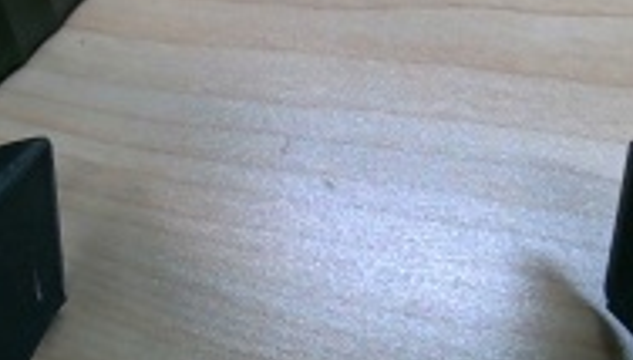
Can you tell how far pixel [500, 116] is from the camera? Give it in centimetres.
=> Approx. 12.2 centimetres
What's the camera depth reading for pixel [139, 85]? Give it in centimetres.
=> Approx. 11.9 centimetres
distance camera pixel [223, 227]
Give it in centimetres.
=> Approx. 11.0 centimetres
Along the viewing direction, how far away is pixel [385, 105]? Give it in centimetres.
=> Approx. 12.2 centimetres
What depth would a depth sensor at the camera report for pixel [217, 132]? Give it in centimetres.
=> Approx. 11.7 centimetres
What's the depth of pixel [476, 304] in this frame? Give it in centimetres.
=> Approx. 10.8 centimetres
